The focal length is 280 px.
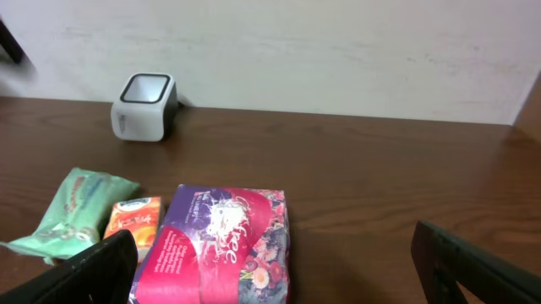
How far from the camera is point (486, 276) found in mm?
63

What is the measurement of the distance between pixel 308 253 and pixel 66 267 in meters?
0.26

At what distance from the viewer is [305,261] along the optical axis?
0.28m

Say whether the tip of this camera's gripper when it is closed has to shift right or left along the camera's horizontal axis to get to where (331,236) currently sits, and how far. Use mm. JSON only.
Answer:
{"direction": "right", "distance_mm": 74}

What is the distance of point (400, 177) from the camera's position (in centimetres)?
42.0

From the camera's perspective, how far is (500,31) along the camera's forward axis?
1.652ft

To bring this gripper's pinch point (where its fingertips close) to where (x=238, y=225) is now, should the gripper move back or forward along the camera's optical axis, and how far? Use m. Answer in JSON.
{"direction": "forward", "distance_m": 0.148}

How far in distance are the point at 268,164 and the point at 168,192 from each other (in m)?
0.15

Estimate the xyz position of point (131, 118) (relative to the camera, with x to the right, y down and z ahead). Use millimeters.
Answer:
(-219, -52, 438)

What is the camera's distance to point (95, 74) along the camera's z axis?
561 millimetres

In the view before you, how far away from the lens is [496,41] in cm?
51.3

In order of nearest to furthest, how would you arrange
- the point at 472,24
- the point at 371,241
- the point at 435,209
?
1. the point at 371,241
2. the point at 435,209
3. the point at 472,24

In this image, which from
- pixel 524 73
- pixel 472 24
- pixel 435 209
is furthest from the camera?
pixel 524 73

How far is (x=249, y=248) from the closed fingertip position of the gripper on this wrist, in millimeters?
139

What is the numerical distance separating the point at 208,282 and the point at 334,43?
0.47 metres

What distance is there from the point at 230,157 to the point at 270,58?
22.3 centimetres

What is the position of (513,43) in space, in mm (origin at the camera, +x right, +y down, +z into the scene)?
(464, -203, 514)

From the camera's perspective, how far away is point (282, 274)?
21.0 cm

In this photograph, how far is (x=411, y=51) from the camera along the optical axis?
20.71 inches

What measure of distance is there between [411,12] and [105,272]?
23.10 inches

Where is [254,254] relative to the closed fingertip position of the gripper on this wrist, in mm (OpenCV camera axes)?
(-11, 49, 126)

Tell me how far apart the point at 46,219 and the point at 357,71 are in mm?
537

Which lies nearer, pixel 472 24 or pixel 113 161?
pixel 113 161

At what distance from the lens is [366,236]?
1.043 ft

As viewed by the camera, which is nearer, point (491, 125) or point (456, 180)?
point (456, 180)

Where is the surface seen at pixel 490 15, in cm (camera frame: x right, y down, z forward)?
(40.1, -24.4, 49.0)

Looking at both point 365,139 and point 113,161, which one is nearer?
point 113,161
